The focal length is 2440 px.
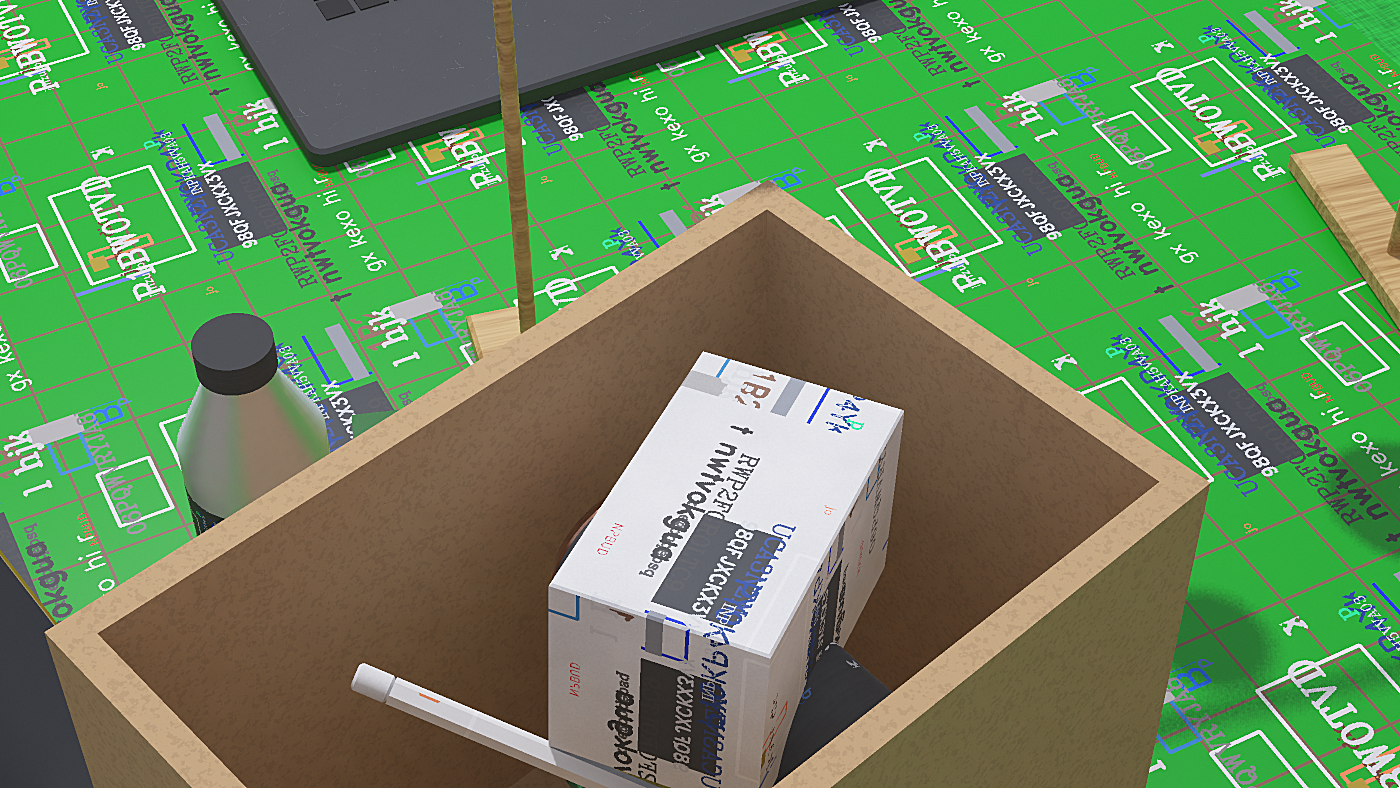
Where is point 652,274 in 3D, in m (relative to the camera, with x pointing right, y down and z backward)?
(-0.016, -0.041, -0.835)

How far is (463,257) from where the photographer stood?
1.17 meters

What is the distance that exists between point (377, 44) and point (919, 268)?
0.32 metres

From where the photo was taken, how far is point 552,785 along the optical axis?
95.0cm

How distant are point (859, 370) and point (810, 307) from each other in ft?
0.09

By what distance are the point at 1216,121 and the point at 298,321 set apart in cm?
47.0

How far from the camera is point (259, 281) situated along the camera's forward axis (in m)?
1.16

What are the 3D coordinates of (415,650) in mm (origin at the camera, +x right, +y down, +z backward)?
(-99, 90, -852)

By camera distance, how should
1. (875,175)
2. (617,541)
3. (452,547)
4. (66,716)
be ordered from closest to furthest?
(617,541) < (452,547) < (66,716) < (875,175)

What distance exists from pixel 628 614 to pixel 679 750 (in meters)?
0.06

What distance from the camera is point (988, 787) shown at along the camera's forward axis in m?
0.77

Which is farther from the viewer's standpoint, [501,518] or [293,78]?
[293,78]

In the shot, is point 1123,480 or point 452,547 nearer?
point 1123,480

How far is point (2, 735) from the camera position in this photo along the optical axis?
96.2 cm

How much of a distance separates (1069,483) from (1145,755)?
121mm

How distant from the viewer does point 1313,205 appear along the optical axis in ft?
3.90

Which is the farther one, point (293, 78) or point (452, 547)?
point (293, 78)

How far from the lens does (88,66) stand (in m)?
1.27

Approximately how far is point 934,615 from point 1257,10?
1.718 ft

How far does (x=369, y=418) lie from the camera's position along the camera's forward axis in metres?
1.06

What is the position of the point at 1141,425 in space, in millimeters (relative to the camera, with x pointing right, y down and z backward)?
(197, 14, -1086)

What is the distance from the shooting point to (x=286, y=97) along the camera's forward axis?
1.23 metres

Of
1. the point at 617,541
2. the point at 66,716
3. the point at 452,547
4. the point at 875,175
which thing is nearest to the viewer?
the point at 617,541
